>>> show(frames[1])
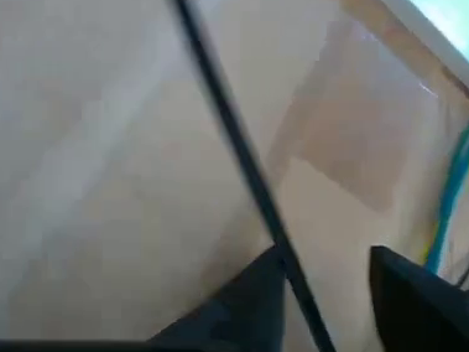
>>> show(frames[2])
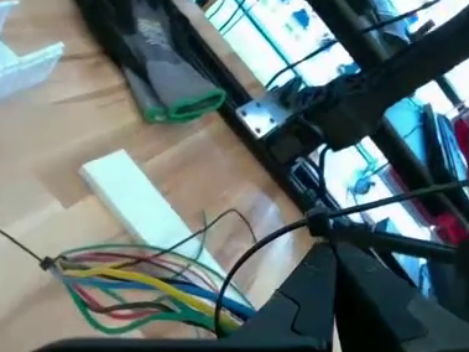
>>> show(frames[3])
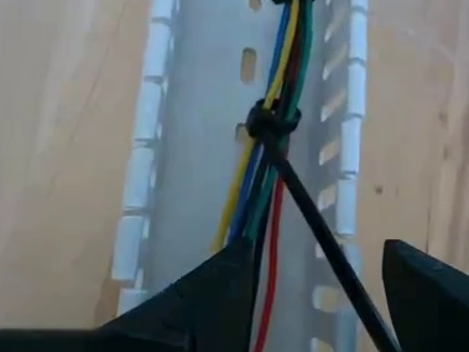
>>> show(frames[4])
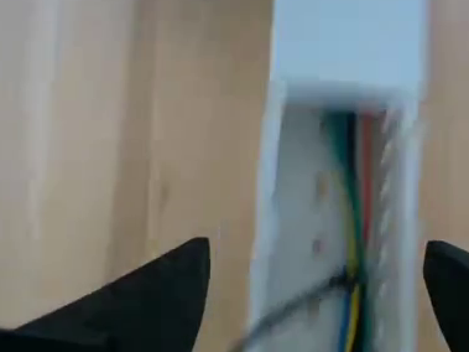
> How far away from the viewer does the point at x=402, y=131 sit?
Depth: 18.1 cm.
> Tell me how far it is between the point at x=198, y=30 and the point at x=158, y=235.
Around 9.8 cm.
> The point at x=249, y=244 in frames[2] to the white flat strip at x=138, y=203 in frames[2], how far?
roughly 14.0 cm
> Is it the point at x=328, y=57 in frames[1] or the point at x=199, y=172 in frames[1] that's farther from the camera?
It's the point at x=328, y=57 in frames[1].
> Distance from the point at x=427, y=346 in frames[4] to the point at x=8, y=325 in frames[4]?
Estimated: 18.1 cm.
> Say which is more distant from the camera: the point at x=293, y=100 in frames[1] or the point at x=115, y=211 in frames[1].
Looks like the point at x=293, y=100 in frames[1].
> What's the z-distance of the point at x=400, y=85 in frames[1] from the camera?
About 16.9 cm from the camera.
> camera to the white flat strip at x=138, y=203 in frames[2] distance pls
The depth is 39.2 cm.
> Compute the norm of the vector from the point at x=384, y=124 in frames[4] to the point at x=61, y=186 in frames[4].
approx 14.9 cm
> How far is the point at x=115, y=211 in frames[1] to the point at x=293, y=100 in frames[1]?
I'd say 7.1 cm.
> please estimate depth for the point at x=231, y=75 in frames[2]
It's 61.4 cm away.
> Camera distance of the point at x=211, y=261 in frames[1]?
It's roughly 11.4 cm from the lens.
